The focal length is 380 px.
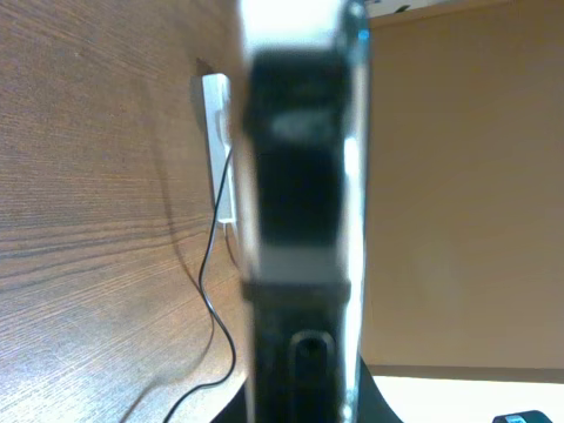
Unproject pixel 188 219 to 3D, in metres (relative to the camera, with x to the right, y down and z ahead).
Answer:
(-0.109, 0.009, 0.466)

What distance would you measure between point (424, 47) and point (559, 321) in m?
0.675

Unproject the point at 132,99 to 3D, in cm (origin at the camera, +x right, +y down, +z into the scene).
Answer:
(-14.5, -11.0, 38.7)

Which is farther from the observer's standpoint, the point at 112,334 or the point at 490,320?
the point at 490,320

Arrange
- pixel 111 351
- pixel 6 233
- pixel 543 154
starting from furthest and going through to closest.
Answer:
pixel 543 154, pixel 111 351, pixel 6 233

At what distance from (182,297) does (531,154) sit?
2.476ft

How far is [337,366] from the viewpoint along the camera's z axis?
0.062 m

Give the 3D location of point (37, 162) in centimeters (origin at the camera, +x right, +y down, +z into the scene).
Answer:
(-16.9, -3.4, 28.1)

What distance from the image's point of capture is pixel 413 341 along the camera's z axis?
88.4 cm

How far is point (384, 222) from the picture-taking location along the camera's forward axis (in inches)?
34.37

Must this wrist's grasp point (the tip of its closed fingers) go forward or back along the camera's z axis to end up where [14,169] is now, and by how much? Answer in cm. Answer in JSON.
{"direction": "forward", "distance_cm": 17.0}

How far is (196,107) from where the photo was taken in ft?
1.685

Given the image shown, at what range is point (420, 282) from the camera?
33.95 inches

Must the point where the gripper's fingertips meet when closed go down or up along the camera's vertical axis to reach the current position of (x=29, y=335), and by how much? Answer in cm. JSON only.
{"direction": "down", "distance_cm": 4.7}

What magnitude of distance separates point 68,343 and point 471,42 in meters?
0.897

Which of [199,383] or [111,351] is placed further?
[199,383]

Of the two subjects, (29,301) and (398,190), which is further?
(398,190)

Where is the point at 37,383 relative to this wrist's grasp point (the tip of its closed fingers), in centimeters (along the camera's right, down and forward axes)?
(-16.8, 7.9, 17.0)

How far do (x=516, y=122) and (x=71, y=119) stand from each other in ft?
2.686

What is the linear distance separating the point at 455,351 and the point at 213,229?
2.189 feet

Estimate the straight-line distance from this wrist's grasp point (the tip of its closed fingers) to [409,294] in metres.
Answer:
0.847

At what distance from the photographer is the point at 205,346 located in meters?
0.475

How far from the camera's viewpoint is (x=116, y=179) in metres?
0.356

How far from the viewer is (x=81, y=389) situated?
0.975ft

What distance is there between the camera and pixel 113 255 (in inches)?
13.46

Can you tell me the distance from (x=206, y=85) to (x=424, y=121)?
517 millimetres

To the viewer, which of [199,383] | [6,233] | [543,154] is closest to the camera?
[6,233]
